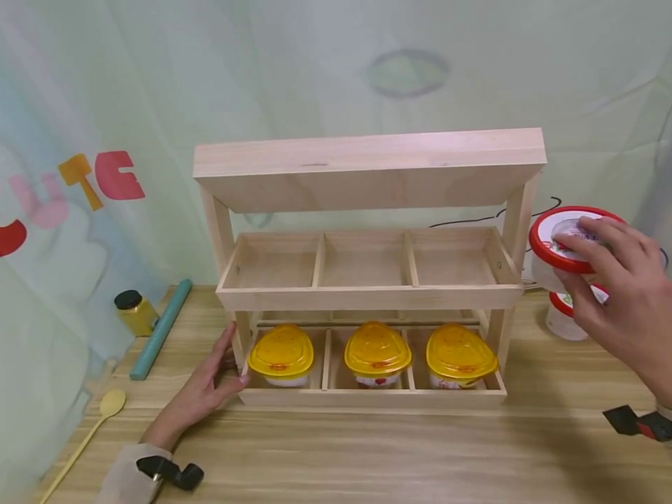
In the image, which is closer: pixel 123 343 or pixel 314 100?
pixel 314 100

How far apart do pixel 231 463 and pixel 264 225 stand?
0.419m

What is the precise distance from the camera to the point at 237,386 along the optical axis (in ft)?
1.644

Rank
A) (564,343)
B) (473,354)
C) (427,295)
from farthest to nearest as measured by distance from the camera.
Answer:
(564,343) → (473,354) → (427,295)

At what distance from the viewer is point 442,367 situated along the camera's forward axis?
472 mm

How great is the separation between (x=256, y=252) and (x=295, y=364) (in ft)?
0.649

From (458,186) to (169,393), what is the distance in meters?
0.573

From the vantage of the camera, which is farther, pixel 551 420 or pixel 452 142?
pixel 551 420

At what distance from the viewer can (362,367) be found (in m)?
0.478

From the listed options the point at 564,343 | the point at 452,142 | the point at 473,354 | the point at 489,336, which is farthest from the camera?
the point at 564,343

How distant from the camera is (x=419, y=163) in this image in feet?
1.253

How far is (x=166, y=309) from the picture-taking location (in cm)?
68.0

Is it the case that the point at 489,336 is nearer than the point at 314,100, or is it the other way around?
the point at 314,100

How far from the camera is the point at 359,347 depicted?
0.498 metres

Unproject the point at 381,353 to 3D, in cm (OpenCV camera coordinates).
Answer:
(6.6, 16.2, 49.3)

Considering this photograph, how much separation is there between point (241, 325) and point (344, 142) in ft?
1.139

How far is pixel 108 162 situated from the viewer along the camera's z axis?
566 mm

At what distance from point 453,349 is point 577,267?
20.5cm

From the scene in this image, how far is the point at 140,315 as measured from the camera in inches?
24.64

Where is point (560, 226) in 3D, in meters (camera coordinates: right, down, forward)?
(0.259, -0.032, 0.397)

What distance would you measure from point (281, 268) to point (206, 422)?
276 mm

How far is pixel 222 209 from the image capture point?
0.473m

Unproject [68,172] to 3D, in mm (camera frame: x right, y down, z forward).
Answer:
(-392, -128, 497)
